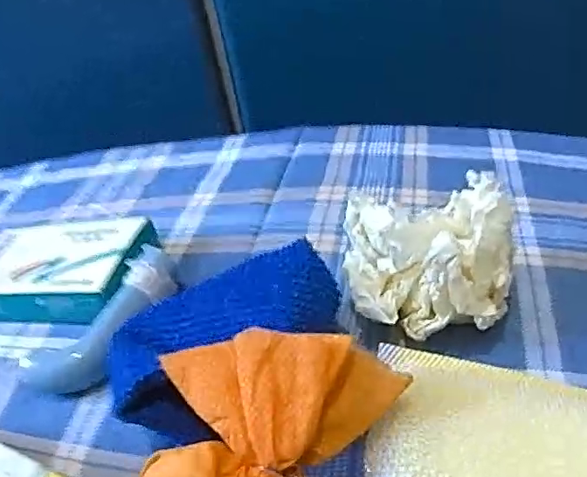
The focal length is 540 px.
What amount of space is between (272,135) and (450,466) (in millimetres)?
242

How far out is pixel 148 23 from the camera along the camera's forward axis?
445mm

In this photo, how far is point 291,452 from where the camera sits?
114 millimetres

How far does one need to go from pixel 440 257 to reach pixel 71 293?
0.461ft

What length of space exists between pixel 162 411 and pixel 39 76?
439 millimetres

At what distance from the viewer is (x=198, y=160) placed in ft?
1.029

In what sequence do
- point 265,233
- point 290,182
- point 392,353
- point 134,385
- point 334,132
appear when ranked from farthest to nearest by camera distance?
1. point 334,132
2. point 290,182
3. point 265,233
4. point 392,353
5. point 134,385

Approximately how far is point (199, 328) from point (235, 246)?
3.42 inches

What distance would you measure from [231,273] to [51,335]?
97 millimetres

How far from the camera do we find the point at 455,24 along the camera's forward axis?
1.470 feet

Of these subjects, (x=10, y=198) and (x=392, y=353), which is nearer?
(x=392, y=353)

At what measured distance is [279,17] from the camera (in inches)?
17.57

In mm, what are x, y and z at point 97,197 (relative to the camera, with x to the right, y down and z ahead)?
(-114, -28, 303)

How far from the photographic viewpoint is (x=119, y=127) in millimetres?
502

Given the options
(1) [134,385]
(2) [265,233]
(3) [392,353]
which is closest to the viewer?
(1) [134,385]

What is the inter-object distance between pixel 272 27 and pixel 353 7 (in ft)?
0.235

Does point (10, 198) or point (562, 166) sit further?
point (10, 198)

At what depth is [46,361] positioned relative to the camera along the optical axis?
0.179 meters

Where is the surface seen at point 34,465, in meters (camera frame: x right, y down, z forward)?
(-0.071, 0.059, 0.124)

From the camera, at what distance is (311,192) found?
0.865 feet

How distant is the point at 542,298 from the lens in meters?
0.187

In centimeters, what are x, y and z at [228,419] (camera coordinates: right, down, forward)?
(-1.5, 4.2, 12.0)
